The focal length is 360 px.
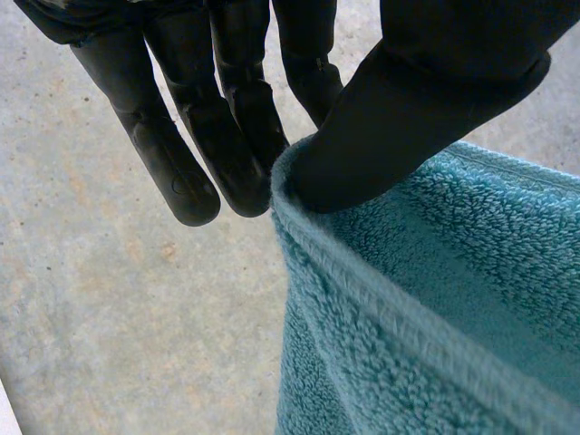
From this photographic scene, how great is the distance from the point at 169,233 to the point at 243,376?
0.295 m

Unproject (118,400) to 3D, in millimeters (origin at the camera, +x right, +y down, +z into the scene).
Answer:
(-296, 308, 604)

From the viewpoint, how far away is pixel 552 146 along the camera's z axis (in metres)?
0.842

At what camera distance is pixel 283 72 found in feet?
2.473

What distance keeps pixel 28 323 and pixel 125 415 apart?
22.7cm

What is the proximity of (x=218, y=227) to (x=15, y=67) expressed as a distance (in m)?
0.483

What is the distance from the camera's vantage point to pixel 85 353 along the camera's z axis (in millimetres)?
607

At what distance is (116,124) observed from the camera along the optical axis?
2.222 ft

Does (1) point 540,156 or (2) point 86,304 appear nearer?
(2) point 86,304

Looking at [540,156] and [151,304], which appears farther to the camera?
[540,156]

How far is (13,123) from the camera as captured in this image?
64.5 cm

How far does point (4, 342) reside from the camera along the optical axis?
1.935ft

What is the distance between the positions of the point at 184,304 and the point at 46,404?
0.879 ft

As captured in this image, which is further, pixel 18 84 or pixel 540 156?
pixel 540 156

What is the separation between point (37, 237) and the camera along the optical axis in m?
0.623

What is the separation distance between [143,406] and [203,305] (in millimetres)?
194

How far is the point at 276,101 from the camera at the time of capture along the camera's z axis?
29.23 inches

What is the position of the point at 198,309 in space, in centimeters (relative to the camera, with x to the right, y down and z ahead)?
(-16.8, 16.3, 64.8)

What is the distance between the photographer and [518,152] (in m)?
0.825

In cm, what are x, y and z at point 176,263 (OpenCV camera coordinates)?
(-21.1, 7.9, 65.5)

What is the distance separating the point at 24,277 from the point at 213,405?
39.7 centimetres
